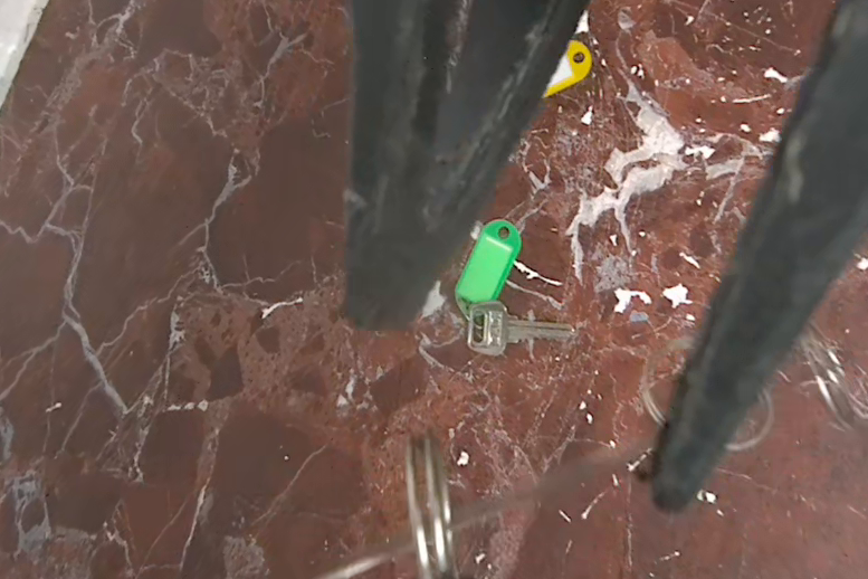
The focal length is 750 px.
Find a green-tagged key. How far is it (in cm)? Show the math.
Position in the image: (492, 255)
Opposite edges: (472, 304), (508, 222)
Apparent size = sqrt((508 - 472)**2 + (304 - 222)**2) = 90 px
Physical size ~ 4.3 cm
Depth = focal length * physical size / apparent size = 750 * 4.3 / 90 = 35.8 cm
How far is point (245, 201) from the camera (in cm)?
45.3
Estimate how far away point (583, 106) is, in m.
0.390
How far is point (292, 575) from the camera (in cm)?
39.0
